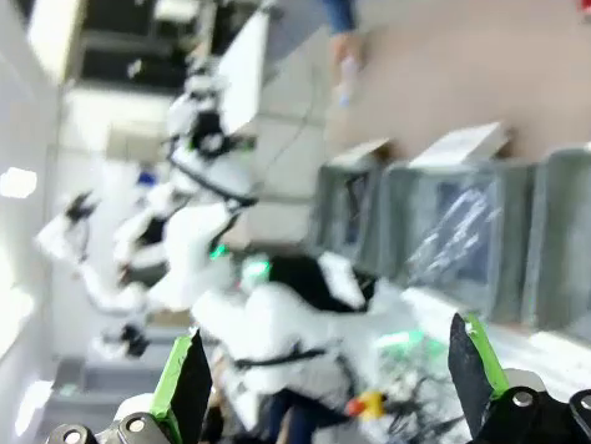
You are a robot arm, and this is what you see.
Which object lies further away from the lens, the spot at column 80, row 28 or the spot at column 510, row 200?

spot at column 80, row 28

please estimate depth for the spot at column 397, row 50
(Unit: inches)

37.0

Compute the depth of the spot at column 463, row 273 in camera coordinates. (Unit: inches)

27.8

